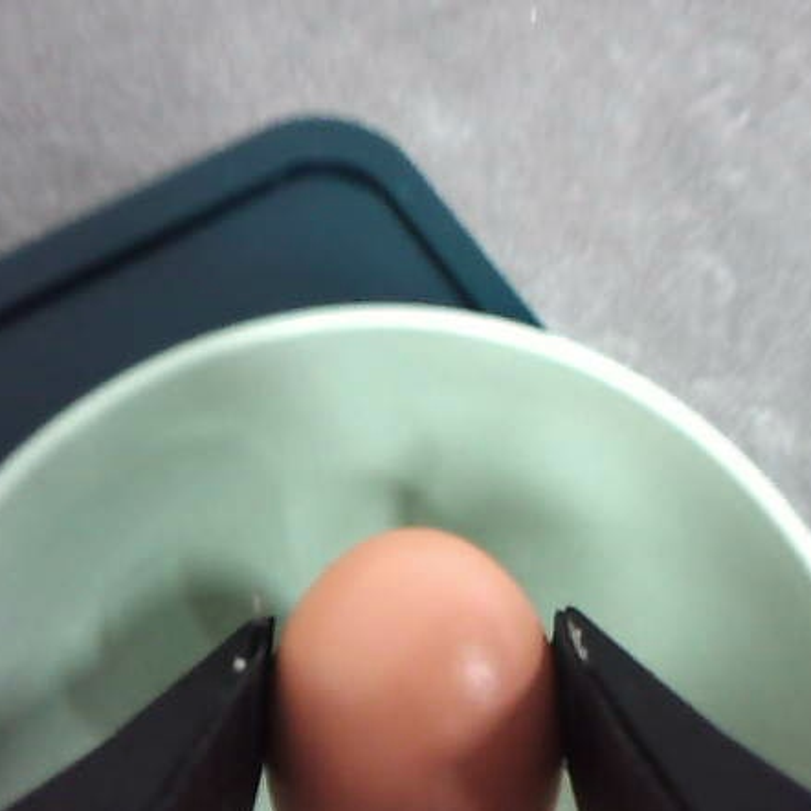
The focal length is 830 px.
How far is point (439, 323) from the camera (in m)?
0.13
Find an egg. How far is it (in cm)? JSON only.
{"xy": [417, 747], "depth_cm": 10.5}
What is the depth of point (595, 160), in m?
0.22
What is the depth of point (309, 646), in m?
0.11
